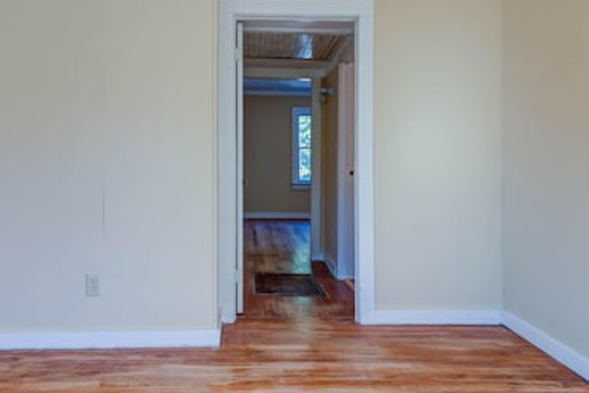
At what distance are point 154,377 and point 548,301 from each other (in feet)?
6.96

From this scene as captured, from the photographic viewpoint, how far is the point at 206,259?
2768 mm

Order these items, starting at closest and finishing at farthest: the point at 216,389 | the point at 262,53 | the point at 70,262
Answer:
the point at 216,389 < the point at 70,262 < the point at 262,53

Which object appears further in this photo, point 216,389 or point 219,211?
point 219,211

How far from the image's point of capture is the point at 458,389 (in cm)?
236

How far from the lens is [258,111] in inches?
361

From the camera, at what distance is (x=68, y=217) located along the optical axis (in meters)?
2.66

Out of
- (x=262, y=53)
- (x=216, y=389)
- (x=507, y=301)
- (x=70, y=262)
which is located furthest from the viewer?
(x=262, y=53)

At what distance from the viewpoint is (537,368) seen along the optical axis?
2.62m

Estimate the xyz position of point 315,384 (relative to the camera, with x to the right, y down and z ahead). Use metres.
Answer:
(0.09, 0.87, 2.36)

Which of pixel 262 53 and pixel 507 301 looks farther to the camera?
pixel 262 53

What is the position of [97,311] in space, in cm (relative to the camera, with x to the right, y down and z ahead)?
(-111, 64, 272)

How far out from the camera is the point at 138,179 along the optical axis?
8.84 ft

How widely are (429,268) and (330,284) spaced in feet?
4.23

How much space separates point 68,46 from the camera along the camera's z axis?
102 inches

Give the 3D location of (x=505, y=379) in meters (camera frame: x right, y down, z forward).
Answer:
(1.00, 0.87, 2.48)

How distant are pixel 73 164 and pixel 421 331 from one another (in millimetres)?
2288

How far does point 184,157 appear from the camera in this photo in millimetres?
2708

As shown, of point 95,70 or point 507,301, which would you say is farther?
point 507,301

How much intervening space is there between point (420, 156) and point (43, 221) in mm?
2297

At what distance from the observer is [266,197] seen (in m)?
9.37

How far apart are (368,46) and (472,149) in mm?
940

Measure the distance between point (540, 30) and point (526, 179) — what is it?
0.84 m
